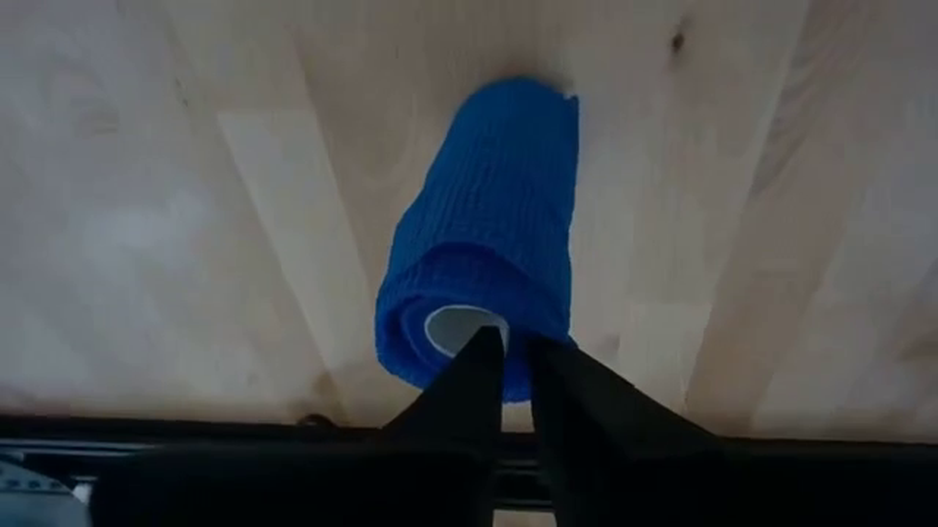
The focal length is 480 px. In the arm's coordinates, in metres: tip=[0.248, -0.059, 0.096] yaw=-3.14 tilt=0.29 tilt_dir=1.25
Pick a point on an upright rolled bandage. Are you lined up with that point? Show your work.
Upright rolled bandage: at (484, 236)
Where the gripper would land: (521, 168)
Error right in the image ≈ -0.008 m
Error up in the image ≈ 0.024 m, after correcting for the viewing angle (in raw pixels, the point is below the landing spot)
Image right, in the arm's axes = (cos(yaw), sin(yaw)) = (cos(-3.14), sin(-3.14)) = (-1.000, -0.002)
Image up, in the arm's axes = (-sin(yaw), cos(yaw)) = (0.002, -1.000)
Move = error right · image right + error up · image up = -0.008 · (-1.000, -0.002) + 0.024 · (0.002, -1.000) = (0.008, -0.024) m
Target = tip + move = (0.248, -0.059) + (0.008, -0.024) = (0.256, -0.083) m
Length of the move = √(0.008² + (-0.024)²) = 0.025 m
Lined up (within 0.02 m)? 0.025 ≥ 0.02, so no
